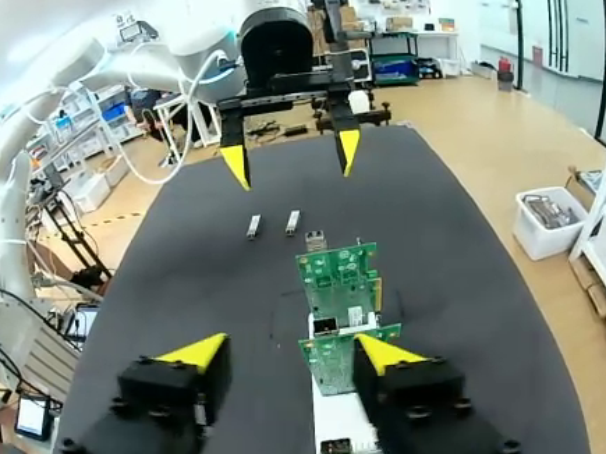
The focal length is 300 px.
> Find the real distance, not the image one, between the modules located at (254, 226) and the boards located at (342, 276).
284mm
> How far is pixel (509, 268) located from pixel (308, 130)?
2378mm
> Is the modules located at (254, 226) less than 1000mm out from the lens?
yes
> Depth reading at the boards located at (342, 276)?
246mm
> Pixel (102, 105) is how far from the camera?
3443mm
